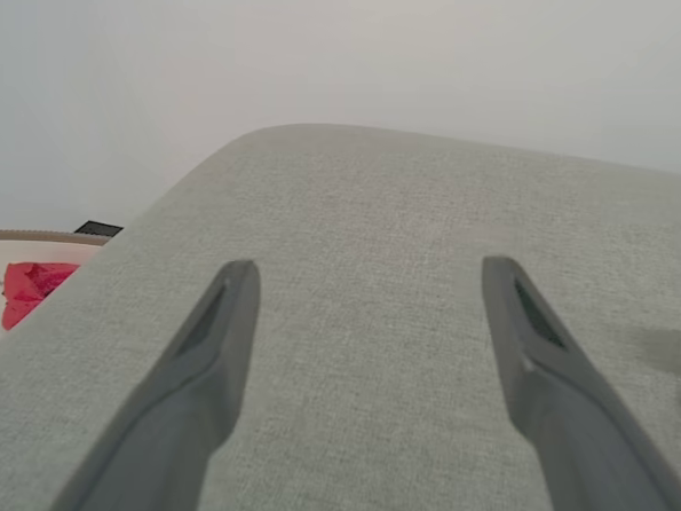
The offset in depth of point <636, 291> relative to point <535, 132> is -33 centimetres.
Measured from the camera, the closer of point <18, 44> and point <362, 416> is point <362, 416>.
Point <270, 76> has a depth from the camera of 68 centimetres.
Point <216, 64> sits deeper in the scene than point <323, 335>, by 41 centimetres.
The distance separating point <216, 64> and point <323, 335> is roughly 51 centimetres.
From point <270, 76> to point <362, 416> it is 53 centimetres.
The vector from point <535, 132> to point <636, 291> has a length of 38 centimetres.
